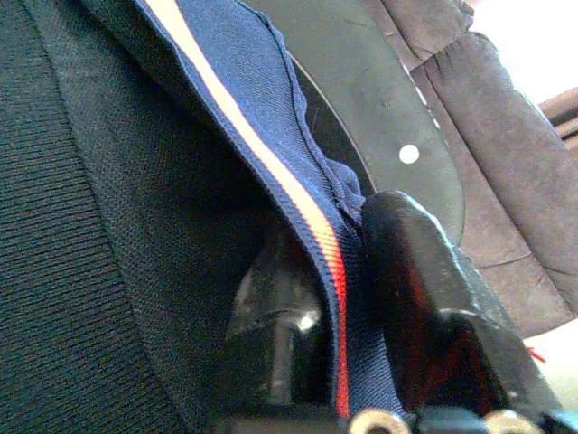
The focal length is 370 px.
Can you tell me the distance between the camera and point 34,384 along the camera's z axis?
0.069 m

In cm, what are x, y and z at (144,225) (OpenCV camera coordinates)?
(-3.3, 0.3, 8.4)

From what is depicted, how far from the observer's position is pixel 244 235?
0.091m

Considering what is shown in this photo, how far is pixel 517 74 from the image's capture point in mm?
975

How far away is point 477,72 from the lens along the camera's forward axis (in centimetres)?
95.4

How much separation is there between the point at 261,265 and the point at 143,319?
1.18 inches

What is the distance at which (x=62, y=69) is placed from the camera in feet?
0.314

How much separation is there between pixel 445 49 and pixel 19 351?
1102mm

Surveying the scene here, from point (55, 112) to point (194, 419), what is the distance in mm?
78

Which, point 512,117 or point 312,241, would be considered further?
point 512,117

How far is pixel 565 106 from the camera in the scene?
42.42 inches

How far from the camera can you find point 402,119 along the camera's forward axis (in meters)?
0.385

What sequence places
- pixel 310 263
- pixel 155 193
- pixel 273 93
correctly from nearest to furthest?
pixel 310 263 < pixel 155 193 < pixel 273 93

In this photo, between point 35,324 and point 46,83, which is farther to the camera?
point 46,83

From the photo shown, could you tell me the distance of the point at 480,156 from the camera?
100.1 cm

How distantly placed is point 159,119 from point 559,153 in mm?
1155

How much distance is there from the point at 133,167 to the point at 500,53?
1.141 metres

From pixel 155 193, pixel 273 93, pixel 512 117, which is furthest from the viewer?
pixel 512 117

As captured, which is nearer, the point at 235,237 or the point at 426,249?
the point at 426,249

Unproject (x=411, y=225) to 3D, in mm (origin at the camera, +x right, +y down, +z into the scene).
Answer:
(24, 3, 71)

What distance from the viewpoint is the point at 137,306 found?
3.00 inches

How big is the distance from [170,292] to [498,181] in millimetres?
1117

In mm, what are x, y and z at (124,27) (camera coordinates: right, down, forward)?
(-45, -50, 98)
